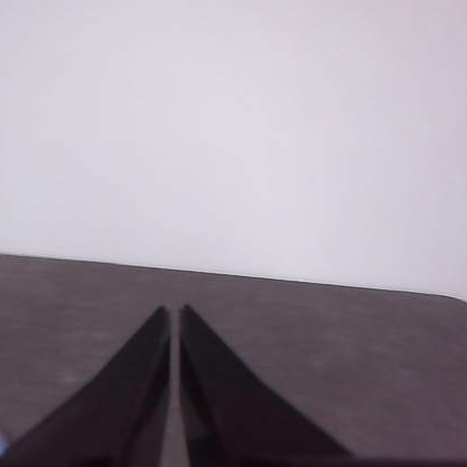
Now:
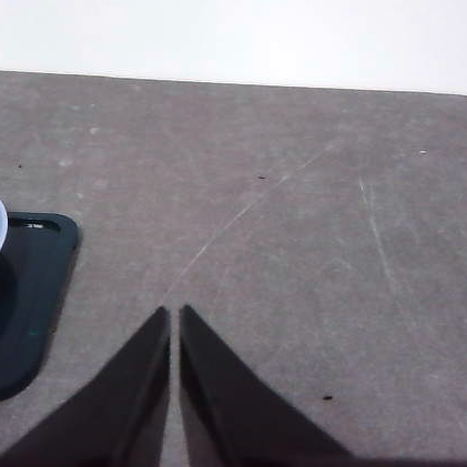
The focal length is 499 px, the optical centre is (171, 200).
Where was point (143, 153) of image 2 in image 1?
hidden
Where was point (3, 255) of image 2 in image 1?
out of view
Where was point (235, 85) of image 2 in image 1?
[235, 276]
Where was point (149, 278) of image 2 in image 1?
out of view
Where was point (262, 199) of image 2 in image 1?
hidden
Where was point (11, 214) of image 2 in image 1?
hidden
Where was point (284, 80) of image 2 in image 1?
[280, 274]
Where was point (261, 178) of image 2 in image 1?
hidden
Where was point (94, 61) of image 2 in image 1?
[106, 250]
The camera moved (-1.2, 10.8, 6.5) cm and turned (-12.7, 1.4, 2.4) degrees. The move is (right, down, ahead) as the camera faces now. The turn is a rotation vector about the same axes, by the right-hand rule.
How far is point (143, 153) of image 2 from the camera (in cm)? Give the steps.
Same point in image 1: hidden, so can't triangulate
Depth ≈ 50.9 cm
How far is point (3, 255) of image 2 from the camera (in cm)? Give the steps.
Same point in image 1: out of view, so can't triangulate
Depth ≈ 34.8 cm
